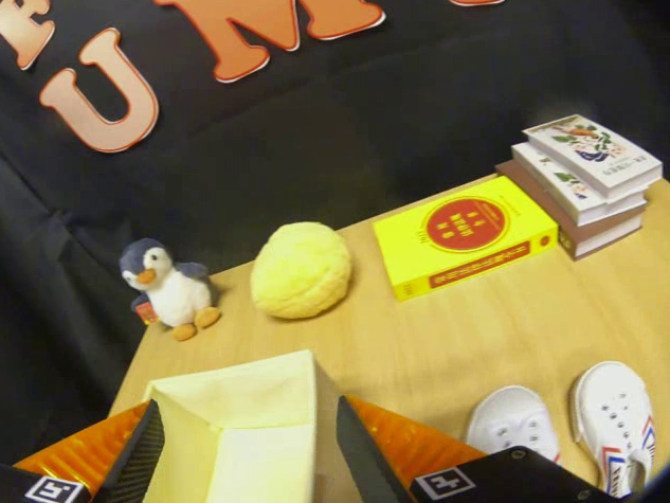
1. Do you think the round yellow plush @ 300,269 or the wooden table @ 540,324 is closer to the camera? Return JSON.
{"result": "wooden table"}
2. Do you think the cream storage box @ 233,375 or the small penguin plush @ 171,287 is closer to the camera? Return JSON.
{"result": "cream storage box"}
3. Do you think pixel 133,338 or the yellow book @ 464,234 is closer to the camera? Return JSON.
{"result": "yellow book @ 464,234"}
4. Do you think pixel 166,55 or pixel 291,209 is closer to the camera? Return JSON.
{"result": "pixel 166,55"}
